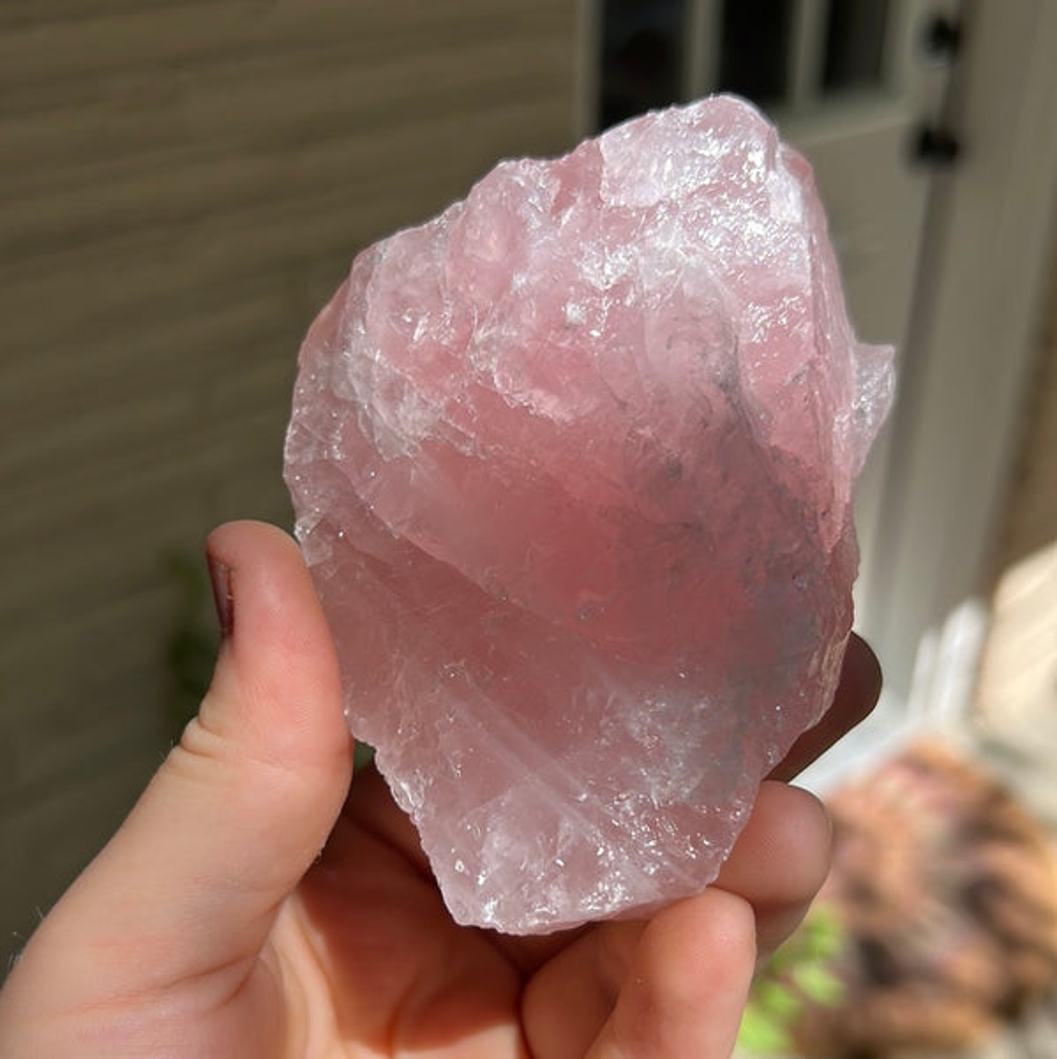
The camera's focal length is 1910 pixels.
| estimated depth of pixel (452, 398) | 254 mm |
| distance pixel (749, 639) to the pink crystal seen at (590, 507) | 27 mm |
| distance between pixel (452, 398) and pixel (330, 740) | 50 mm |
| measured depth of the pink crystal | 252 mm |
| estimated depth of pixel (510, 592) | 256 mm |
